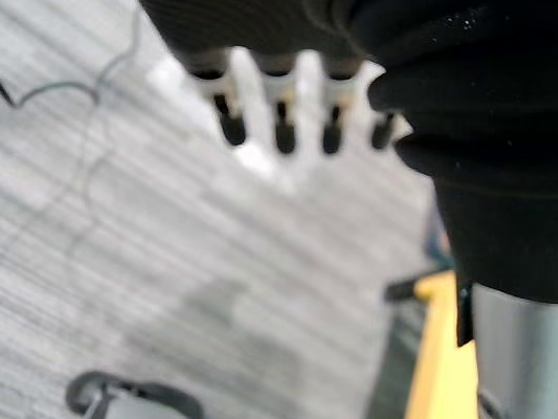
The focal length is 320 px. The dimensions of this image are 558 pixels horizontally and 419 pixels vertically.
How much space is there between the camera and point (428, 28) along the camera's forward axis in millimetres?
53

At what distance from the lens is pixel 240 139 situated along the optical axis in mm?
183

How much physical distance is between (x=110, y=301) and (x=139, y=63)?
0.453m

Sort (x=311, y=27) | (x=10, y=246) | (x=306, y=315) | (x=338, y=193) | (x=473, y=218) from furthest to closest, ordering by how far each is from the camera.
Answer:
1. (x=338, y=193)
2. (x=306, y=315)
3. (x=10, y=246)
4. (x=311, y=27)
5. (x=473, y=218)

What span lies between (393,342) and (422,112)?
2.210 ft

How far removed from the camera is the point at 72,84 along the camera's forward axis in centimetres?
56.8

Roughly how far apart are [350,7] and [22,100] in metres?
0.637

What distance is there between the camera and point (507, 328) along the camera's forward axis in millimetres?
65

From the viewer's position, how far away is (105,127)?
0.564 meters

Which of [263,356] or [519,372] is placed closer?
[519,372]

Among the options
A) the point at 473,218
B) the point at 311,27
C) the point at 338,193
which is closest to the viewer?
the point at 473,218

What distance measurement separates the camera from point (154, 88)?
2.070 feet

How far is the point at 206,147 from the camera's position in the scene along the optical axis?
2.073ft

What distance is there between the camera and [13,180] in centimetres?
48.2

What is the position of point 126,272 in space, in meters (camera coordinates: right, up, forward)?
(-0.235, -0.098, 0.499)

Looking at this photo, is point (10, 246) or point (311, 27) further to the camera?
point (10, 246)

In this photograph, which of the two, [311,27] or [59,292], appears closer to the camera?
[311,27]

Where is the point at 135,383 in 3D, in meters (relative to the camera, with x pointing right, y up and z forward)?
(-0.202, -0.247, 0.452)

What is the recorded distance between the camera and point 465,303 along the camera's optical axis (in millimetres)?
74

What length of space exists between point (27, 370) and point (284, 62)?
1.690 feet

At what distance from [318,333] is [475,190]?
22.59 inches

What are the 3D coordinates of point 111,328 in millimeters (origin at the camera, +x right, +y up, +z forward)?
(-242, -172, 467)

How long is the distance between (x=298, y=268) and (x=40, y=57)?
0.588 metres
